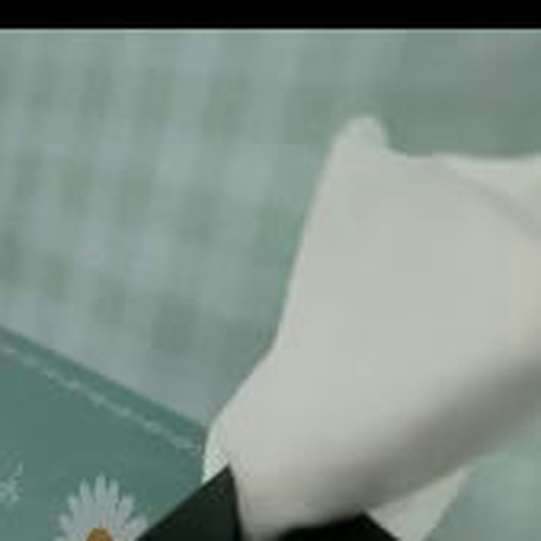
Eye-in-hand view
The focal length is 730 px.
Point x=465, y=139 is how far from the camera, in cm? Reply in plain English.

In camera coordinates, point x=465, y=139 has a depth of 42.0 cm.

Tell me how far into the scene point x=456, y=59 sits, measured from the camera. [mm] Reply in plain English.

The estimated depth of point x=456, y=59 from the camera is 426 mm.

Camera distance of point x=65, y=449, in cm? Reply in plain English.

The estimated depth of point x=65, y=449 from the camera is 62.9 cm.

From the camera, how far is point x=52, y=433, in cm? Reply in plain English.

Point x=52, y=433 lies at roughly 64.1 cm from the camera.

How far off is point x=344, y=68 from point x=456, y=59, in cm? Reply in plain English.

The segment joining point x=456, y=59 and point x=344, y=68 has a length of 7.6 cm.

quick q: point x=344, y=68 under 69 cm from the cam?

Yep

